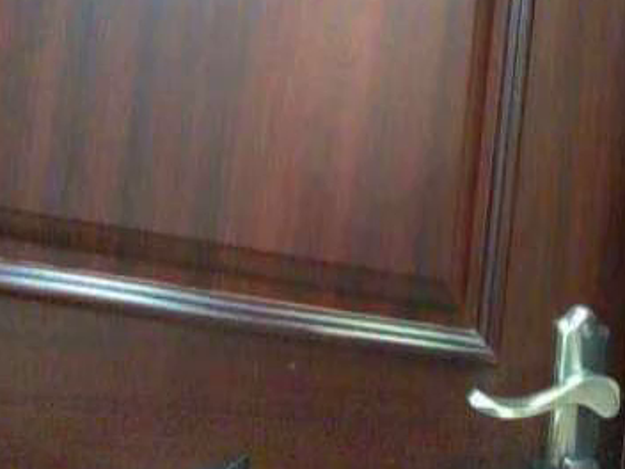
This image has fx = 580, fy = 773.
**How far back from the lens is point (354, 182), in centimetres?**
About 45.9 centimetres

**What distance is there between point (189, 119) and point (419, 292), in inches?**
About 8.0 inches

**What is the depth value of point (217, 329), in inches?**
About 17.9 inches

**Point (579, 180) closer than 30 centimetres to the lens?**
No

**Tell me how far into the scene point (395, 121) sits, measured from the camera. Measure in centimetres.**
About 46.0 centimetres

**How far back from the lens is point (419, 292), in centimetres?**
About 45.9 centimetres

